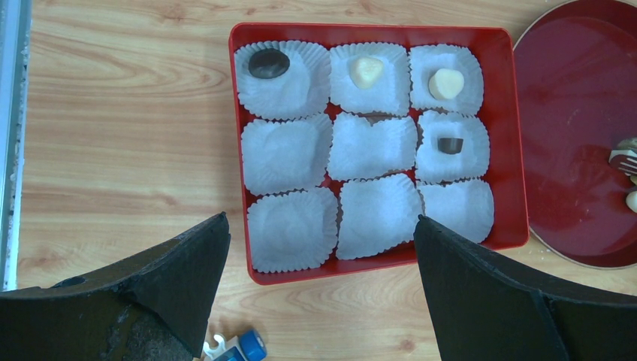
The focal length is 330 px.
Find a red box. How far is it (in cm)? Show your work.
Position in the image: (509, 135)
Edge pixels: (240, 155), (518, 132)
Apparent size = sqrt((518 - 240)^2 + (155 - 132)^2) = 279 px
Physical size: about 25.6 cm
Depth = focal length * physical size / apparent size = 330 * 25.6 / 279 = 30.3 cm
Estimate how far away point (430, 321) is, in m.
0.335
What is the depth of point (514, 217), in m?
0.305
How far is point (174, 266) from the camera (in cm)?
9.4
